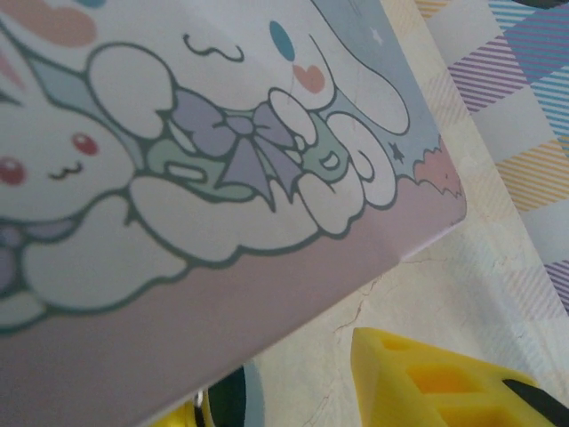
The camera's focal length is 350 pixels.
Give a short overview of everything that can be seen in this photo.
A pastel box-like object printed with white cartoon characters, one of them wearing a purple bow, fills much of the upper left. Yellow gripper parts show along the bottom edge, next to a partly hidden dark round object. The surface underneath is pale, with a checked and striped pattern on the right.
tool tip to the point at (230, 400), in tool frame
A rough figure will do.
Left: 1 centimetre; down: 2 centimetres; back: 0 centimetres
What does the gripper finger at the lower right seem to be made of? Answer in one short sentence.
It seems to be made of yellow plastic.
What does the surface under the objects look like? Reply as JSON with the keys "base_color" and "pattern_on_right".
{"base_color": "cream", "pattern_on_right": "pastel checks and stripes"}
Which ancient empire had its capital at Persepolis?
The Achaemenid (Persian) Empire
